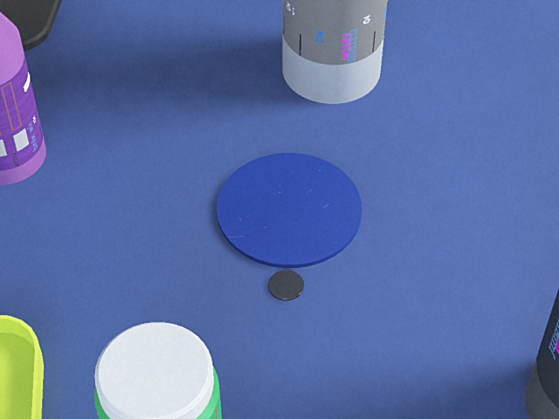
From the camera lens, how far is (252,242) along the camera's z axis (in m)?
0.777

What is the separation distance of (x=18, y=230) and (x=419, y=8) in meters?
0.374

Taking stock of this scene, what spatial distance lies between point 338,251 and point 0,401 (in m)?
0.240

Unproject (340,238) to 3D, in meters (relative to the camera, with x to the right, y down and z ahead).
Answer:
(0.041, 0.020, 0.779)

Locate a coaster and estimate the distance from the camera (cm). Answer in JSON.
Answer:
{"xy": [289, 210], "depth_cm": 79.5}

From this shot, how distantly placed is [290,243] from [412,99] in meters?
0.169

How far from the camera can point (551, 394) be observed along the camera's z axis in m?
0.655

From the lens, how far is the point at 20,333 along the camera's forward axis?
0.727 meters

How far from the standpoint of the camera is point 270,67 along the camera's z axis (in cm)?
89.1

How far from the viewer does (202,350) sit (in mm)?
556

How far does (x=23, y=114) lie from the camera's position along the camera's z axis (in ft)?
2.555

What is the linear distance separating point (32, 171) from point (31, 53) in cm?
12.7

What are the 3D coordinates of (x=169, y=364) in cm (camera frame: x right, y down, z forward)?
(-5.3, 7.4, 55.1)

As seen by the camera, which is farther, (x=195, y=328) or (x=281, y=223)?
(x=281, y=223)

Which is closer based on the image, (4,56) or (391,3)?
(4,56)

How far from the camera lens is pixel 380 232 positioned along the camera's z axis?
788 millimetres

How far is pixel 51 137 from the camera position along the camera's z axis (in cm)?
84.4

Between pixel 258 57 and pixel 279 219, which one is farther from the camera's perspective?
pixel 258 57
